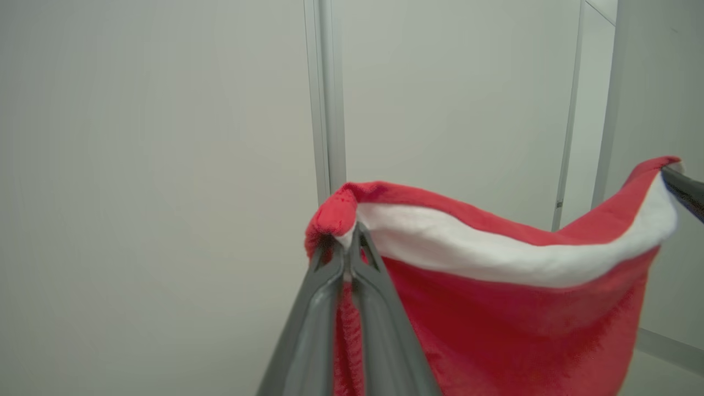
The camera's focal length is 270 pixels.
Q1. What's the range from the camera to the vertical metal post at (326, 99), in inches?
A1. about 18.9 inches

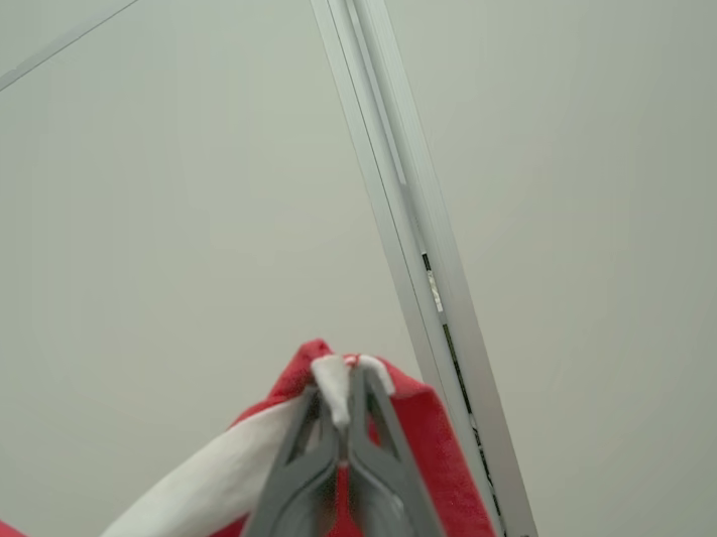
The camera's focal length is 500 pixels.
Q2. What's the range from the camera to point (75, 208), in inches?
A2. about 25.0 inches

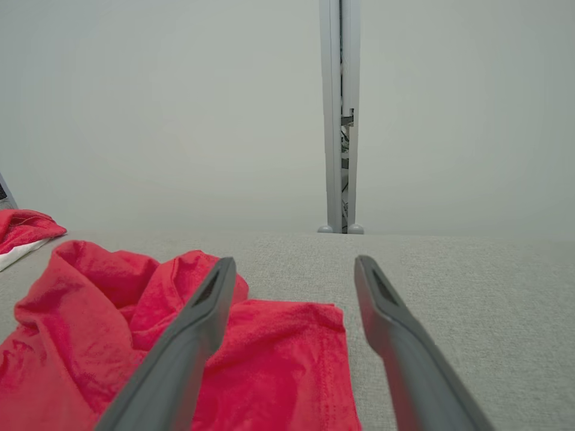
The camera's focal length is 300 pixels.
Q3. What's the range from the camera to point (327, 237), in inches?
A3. about 16.5 inches

